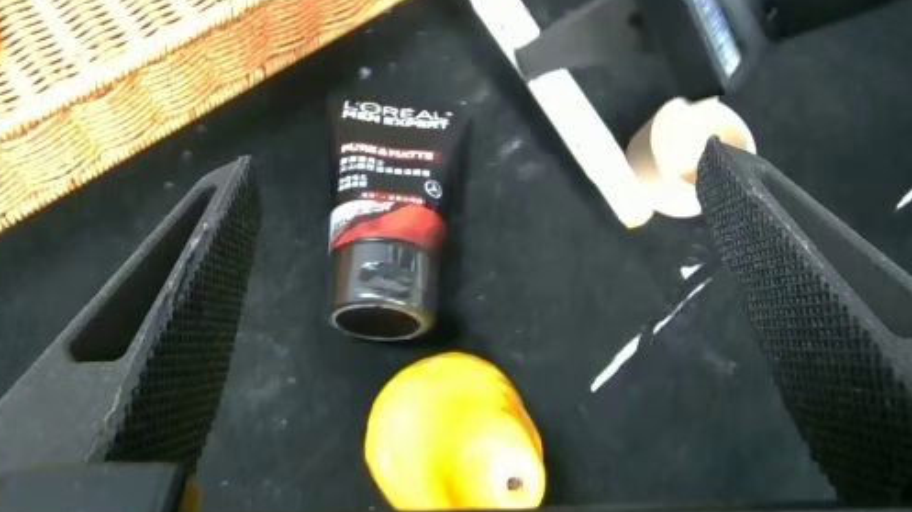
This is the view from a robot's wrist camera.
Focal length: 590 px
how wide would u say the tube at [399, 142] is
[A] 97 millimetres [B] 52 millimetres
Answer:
B
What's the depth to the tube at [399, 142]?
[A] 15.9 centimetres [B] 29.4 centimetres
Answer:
B
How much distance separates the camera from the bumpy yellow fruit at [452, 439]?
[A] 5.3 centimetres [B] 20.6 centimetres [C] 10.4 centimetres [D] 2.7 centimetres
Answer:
B
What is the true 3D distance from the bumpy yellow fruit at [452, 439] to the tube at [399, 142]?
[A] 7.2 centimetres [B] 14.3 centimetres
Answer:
B
